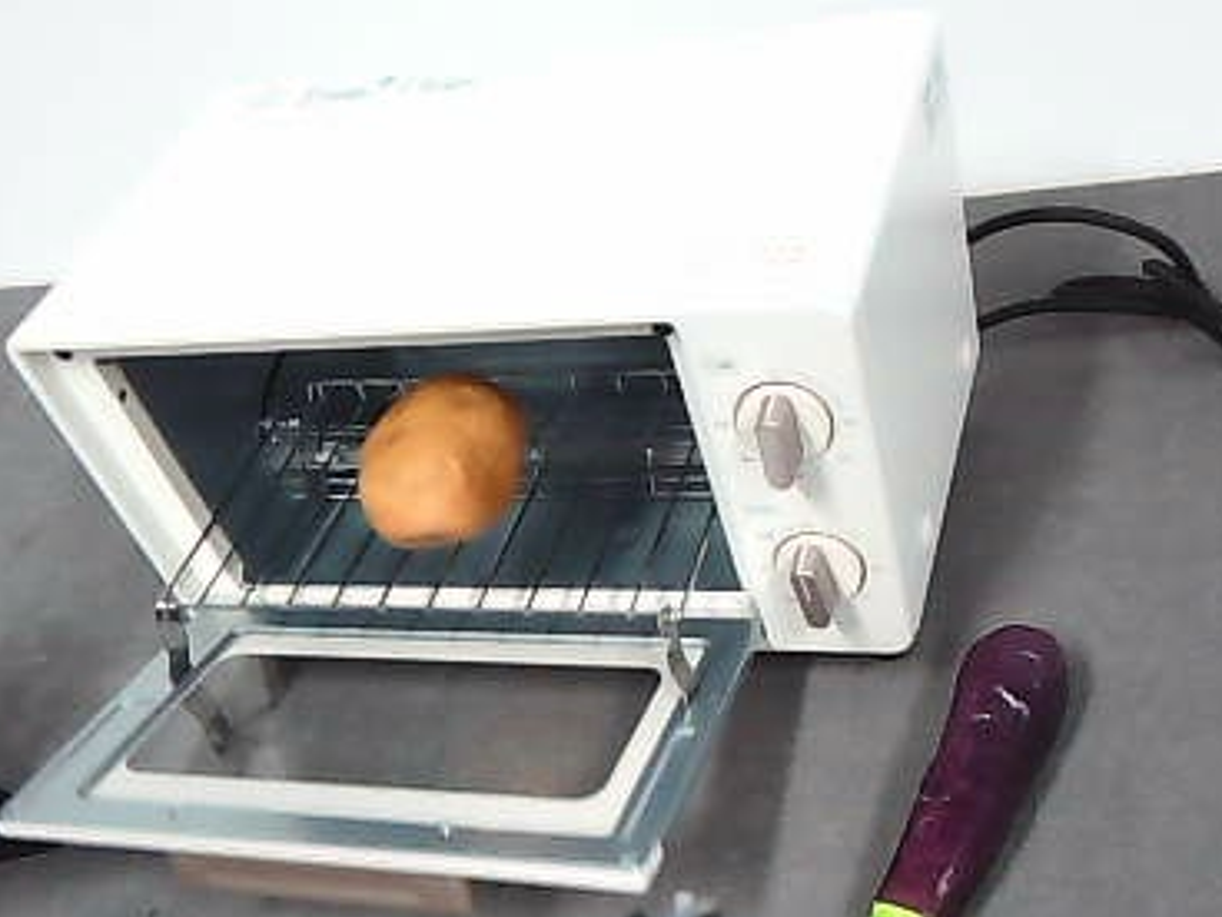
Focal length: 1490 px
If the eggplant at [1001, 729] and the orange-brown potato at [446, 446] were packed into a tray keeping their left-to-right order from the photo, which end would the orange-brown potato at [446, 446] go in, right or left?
left
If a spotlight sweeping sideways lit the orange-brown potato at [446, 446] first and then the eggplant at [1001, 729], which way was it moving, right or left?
right
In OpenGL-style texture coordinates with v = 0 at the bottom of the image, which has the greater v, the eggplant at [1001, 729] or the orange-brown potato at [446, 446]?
the orange-brown potato
